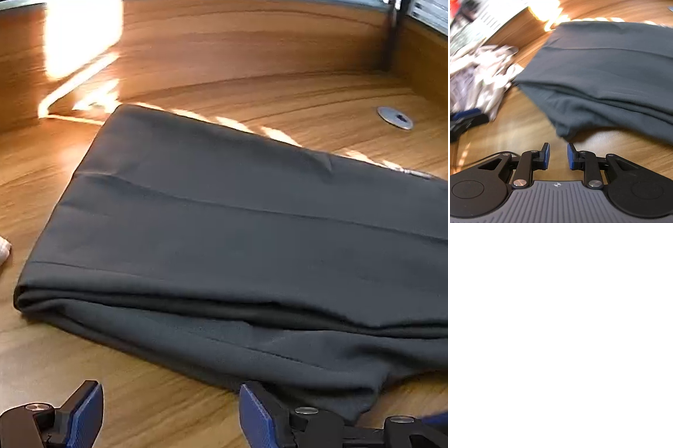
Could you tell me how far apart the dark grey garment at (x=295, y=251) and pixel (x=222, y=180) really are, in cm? ~9.8 centimetres
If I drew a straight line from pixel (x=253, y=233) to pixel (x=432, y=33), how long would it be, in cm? ~61.5 centimetres
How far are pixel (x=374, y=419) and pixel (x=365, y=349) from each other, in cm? ~5.0 centimetres
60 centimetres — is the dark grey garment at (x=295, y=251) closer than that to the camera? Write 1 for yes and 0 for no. 1
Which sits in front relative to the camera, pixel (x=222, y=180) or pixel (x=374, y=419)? Pixel (x=374, y=419)
